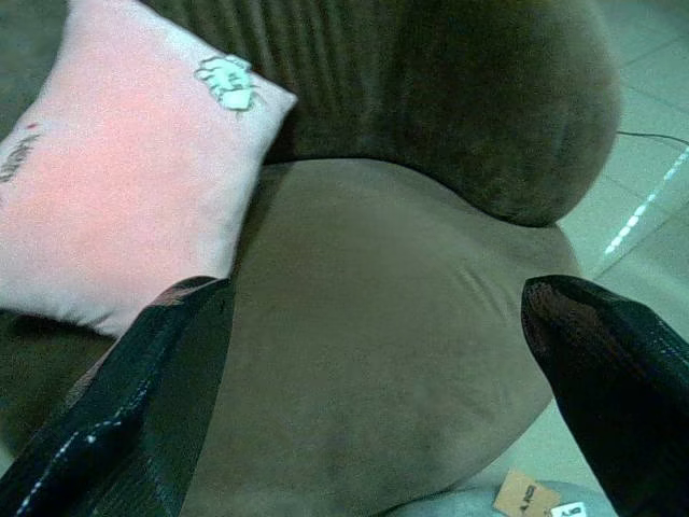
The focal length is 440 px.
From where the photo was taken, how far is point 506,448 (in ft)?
1.47

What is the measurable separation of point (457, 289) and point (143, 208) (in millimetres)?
353

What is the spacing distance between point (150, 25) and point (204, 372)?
0.55 m

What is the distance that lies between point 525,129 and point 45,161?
0.53 metres

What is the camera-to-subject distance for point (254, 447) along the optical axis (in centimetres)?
41.4

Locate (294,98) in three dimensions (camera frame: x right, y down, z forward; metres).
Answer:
(-0.067, -0.224, 0.630)

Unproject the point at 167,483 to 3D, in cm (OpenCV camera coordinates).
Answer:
(-2.7, 3.6, 6.8)

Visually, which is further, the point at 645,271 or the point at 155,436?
the point at 645,271

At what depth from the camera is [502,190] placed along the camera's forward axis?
1.977 feet

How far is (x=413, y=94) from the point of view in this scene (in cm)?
62.9

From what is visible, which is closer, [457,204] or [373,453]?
[373,453]

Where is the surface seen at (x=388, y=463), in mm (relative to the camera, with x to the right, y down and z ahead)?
(45, 198, 414)

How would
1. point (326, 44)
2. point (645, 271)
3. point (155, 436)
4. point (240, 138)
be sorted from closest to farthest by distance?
point (155, 436) → point (240, 138) → point (326, 44) → point (645, 271)

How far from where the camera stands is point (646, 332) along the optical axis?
2.69 inches

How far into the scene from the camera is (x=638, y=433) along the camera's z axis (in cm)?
6.7

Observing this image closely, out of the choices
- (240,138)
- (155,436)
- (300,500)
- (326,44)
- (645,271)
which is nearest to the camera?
(155,436)

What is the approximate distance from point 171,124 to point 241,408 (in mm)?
301

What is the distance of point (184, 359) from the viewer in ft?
0.23

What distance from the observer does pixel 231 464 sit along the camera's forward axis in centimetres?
40.8

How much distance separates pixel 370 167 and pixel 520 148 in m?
0.23

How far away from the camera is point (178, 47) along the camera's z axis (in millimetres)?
508

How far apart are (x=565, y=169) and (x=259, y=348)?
0.43 meters

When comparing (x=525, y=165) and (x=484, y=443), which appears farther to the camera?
(x=525, y=165)
